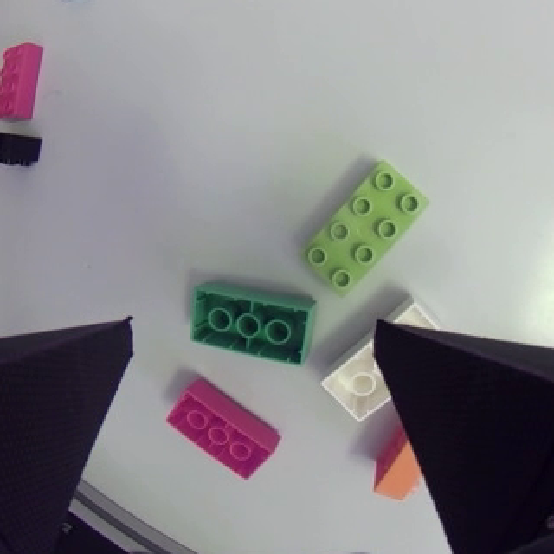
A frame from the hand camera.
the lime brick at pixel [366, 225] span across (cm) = 3.0
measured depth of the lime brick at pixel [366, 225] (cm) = 18.1
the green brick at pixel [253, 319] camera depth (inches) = 8.2
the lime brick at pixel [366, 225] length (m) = 0.061
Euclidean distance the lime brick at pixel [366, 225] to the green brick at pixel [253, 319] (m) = 0.078
